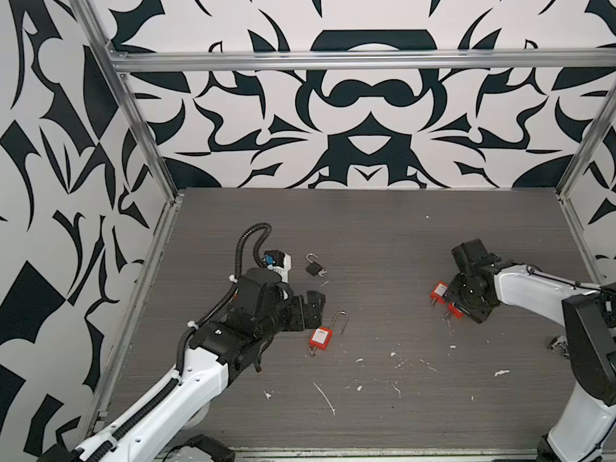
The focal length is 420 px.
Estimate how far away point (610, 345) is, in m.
0.502
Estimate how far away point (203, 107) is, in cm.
108.0
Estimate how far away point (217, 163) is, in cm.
121.7
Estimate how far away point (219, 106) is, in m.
1.076
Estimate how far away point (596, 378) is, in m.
0.502
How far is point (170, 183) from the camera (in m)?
1.250
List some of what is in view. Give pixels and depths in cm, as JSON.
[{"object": "small black padlock", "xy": [314, 267], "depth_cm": 106.6}]
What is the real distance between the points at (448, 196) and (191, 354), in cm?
93.2
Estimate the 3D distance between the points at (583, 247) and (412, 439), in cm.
74.7
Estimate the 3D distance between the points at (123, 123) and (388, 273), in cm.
78.1
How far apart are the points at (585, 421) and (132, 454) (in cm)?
57.0
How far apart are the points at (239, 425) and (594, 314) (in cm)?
67.6
